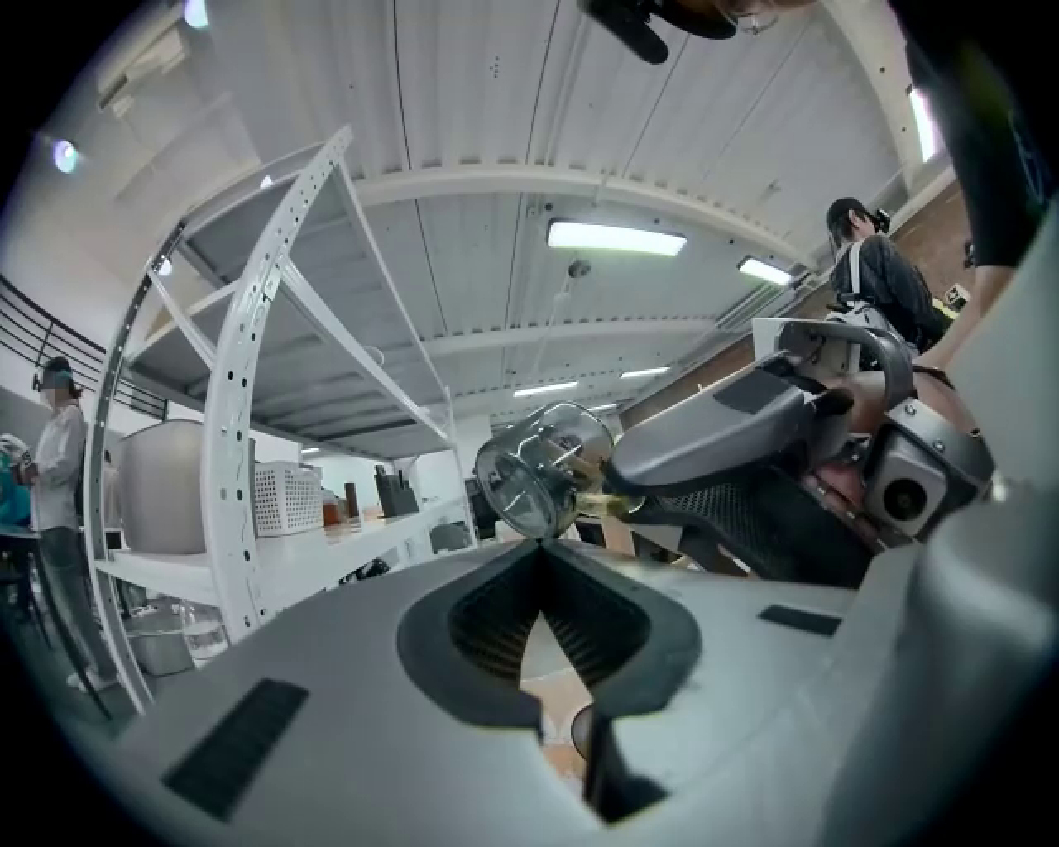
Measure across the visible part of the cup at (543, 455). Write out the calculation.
Physical size ≈ 5.3 cm
Opposite edges: (529, 414), (568, 529)
Apparent size = √((568 − 529)² + (529 − 414)²) = 121 px
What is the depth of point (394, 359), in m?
1.28
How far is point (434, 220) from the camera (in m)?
1.45
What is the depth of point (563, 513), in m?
0.09
